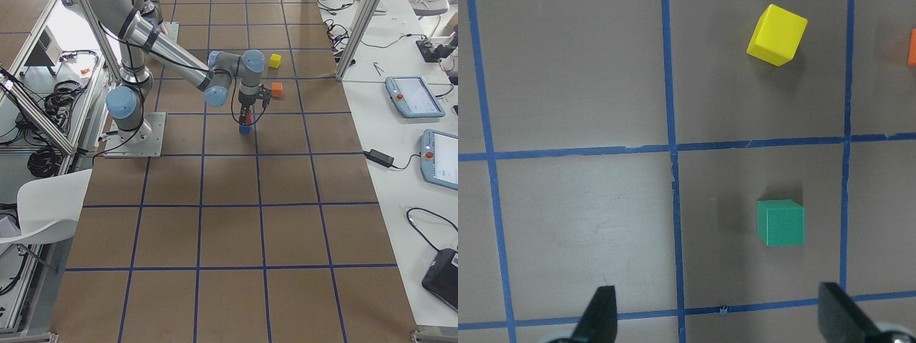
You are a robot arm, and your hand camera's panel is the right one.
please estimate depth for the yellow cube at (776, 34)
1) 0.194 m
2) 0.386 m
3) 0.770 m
2

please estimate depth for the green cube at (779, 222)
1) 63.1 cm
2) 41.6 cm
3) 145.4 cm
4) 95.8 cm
2

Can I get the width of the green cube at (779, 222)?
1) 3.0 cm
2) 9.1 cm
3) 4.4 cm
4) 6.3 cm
4

